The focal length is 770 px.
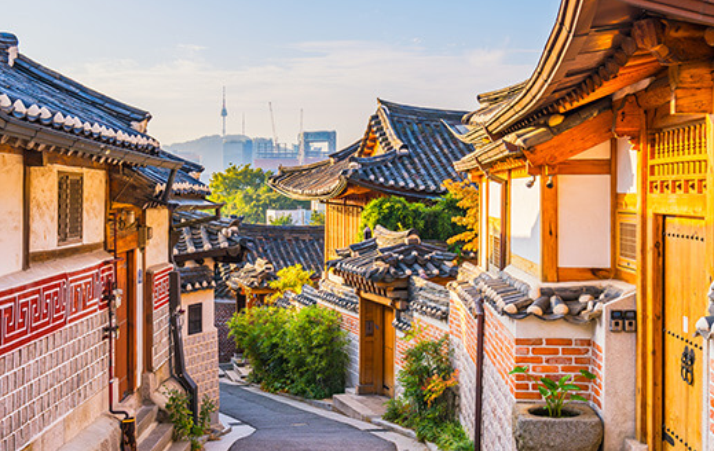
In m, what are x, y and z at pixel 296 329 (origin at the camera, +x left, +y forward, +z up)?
(1.62, 20.42, -2.76)

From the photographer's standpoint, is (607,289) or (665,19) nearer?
(665,19)

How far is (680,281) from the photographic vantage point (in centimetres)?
602

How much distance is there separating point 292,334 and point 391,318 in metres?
3.96

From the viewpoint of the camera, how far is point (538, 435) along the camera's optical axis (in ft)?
22.4

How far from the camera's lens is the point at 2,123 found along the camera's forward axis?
5059mm

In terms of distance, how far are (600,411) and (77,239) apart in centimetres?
596

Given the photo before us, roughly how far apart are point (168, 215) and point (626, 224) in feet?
30.9

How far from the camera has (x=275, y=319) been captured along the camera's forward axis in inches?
885

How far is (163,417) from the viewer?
1241 cm

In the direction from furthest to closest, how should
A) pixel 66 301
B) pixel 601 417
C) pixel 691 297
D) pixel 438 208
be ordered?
pixel 438 208, pixel 66 301, pixel 601 417, pixel 691 297

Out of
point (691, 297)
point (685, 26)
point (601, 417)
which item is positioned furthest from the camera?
point (601, 417)

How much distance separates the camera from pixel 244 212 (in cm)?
6743

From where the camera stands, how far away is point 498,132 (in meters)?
8.26

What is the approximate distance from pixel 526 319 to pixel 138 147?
14.7ft

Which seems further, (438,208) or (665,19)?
(438,208)

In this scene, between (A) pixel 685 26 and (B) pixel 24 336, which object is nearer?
(A) pixel 685 26

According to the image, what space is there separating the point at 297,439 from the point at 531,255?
23.3 ft

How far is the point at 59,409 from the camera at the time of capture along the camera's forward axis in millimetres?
8022

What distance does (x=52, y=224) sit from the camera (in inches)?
316

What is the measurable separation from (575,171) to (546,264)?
3.11 ft

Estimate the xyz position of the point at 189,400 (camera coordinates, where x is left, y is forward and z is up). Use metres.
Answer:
(3.01, 13.71, -3.15)

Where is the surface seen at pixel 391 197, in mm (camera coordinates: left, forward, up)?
(-939, 21112, 778)
